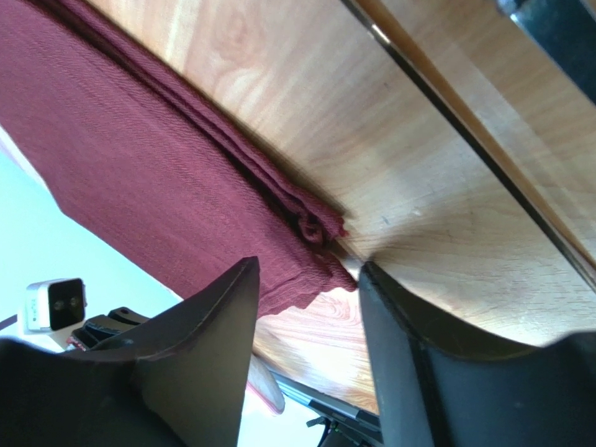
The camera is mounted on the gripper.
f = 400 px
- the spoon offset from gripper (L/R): right 3.5 centimetres
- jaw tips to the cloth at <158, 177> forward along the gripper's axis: 4.8 centimetres
